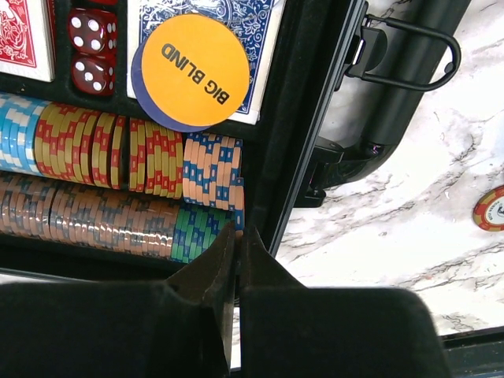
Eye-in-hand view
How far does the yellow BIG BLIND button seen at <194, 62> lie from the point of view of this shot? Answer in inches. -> Looks like 5.3in.
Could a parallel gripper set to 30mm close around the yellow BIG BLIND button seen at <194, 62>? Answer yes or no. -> no
